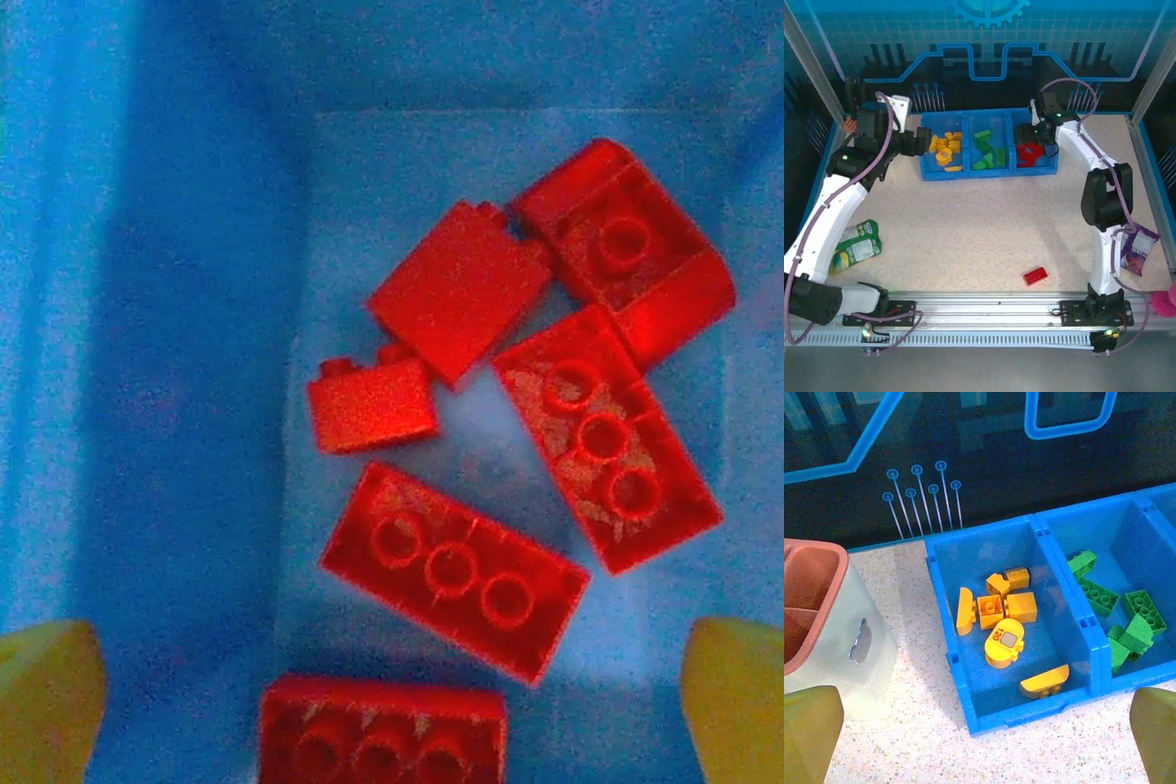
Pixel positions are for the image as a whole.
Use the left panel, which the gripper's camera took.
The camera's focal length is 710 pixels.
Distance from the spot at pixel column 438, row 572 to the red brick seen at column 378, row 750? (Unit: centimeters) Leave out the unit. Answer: 4.8
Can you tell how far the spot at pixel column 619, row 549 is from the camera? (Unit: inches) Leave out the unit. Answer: 7.2
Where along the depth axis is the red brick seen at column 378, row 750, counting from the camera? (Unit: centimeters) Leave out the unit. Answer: 18.2
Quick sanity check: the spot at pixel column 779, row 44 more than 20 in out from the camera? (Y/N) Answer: N
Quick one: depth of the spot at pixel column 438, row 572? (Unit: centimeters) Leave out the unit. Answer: 18.2
